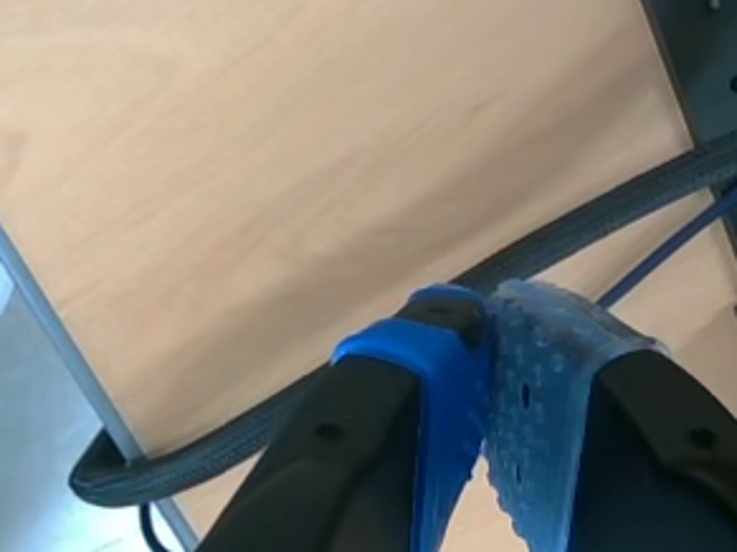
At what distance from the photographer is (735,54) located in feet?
1.158

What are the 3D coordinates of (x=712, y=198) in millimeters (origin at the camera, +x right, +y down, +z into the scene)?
(130, -29, 372)

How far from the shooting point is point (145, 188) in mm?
351

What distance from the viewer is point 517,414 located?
12.0 cm

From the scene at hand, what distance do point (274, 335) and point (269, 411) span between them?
0.094 feet

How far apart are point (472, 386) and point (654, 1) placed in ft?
0.870

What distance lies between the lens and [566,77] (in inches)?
14.00

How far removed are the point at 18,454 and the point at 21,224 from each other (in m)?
0.852

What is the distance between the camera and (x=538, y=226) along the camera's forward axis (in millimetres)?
369

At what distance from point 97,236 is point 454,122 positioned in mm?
132

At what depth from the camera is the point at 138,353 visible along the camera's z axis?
0.366 m

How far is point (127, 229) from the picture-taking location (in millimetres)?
354

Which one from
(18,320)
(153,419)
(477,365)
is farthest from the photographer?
(18,320)

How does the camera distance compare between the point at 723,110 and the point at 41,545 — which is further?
the point at 41,545

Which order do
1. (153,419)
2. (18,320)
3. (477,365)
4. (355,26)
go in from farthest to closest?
1. (18,320)
2. (153,419)
3. (355,26)
4. (477,365)

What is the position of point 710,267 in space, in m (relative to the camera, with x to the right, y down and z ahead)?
(0.132, -0.003, 0.383)

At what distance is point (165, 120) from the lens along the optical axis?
1.132 feet

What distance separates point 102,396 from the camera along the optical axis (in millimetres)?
369

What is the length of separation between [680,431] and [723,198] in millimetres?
301

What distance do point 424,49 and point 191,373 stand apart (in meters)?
0.145

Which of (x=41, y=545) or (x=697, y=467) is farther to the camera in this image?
(x=41, y=545)

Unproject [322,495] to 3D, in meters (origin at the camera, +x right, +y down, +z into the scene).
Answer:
(-0.004, 0.018, 0.082)

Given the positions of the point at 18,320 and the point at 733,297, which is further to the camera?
the point at 18,320
